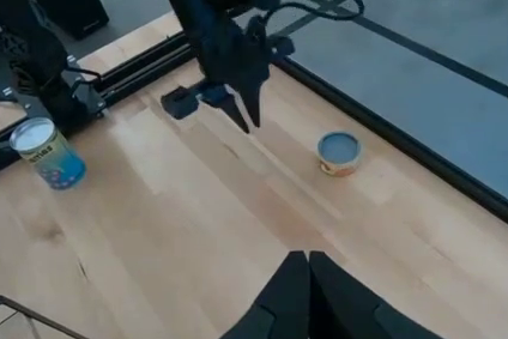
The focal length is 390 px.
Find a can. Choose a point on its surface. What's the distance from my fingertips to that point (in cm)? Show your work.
Where the fingertips would meet: pixel (312, 268), depth ≈ 10.9 cm
Can: pixel (38, 141), depth ≈ 57.2 cm
Forward = object depth - fingertip depth = 57.2 - 10.9 = 46.3 cm
Right of the fingertips ≈ -36.1 cm
Down from the fingertips ≈ -10.7 cm
Total distance = √(forward² + right² + down²) = √(46.3² + (-36.1)² + (-10.7)²) = 59.7 cm
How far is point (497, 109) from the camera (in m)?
1.747
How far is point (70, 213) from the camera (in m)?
0.615
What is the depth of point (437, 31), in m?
2.083
